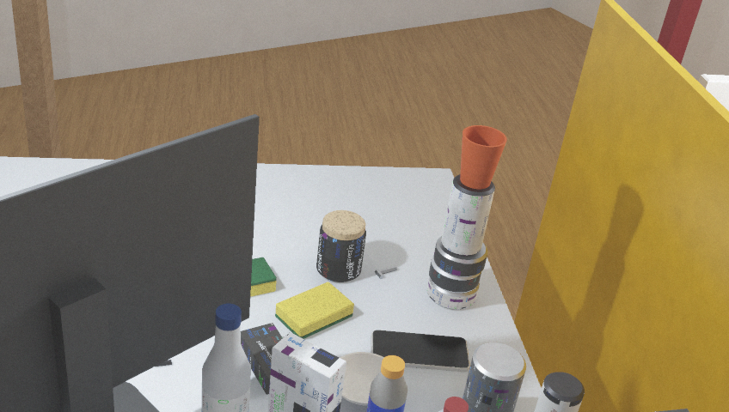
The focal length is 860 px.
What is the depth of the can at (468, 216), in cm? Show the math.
Actual size ≈ 6.3 cm
Edge pixels: (447, 212), (486, 220)
Apparent size = √((486 − 447)² + (220 − 212)²) = 40 px
Depth = focal length × actual size ÷ apparent size = 860 × 6.3 ÷ 40 = 135.4 cm
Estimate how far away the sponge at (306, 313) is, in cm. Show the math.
Actual size ≈ 11.0 cm
Edge pixels: (283, 323), (345, 297)
Apparent size = √((345 − 283)² + (323 − 297)²) = 67 px
Depth = focal length × actual size ÷ apparent size = 860 × 11.0 ÷ 67 = 141.2 cm
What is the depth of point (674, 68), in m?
1.400
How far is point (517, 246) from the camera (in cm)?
306.2
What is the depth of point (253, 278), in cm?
139.7
